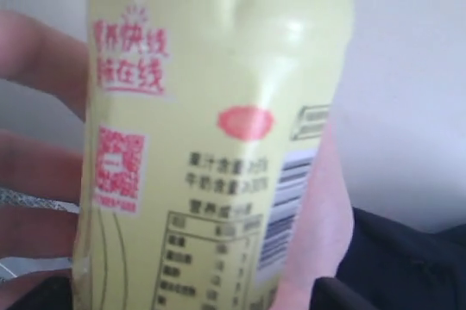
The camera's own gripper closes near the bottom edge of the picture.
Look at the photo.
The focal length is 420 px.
If I want the fingers aimed exactly at the yellow bottle, how do I shift them without going forward? right: 0.4 centimetres, up: 6.2 centimetres
